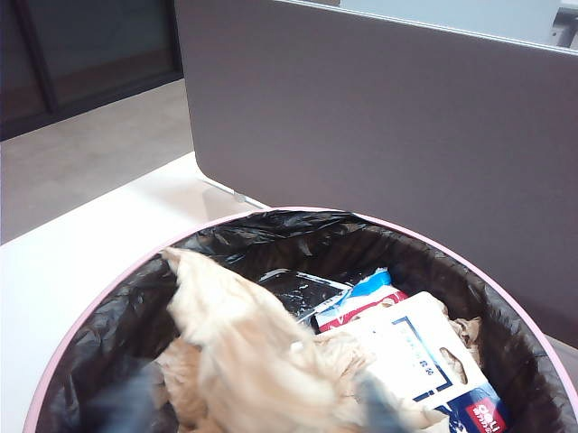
| side shift to align with the trash can seen at [127, 325] (cm) | left 8.4 |
| forward gripper travel left to the trash can seen at [127, 325] (cm) | 9.7 |
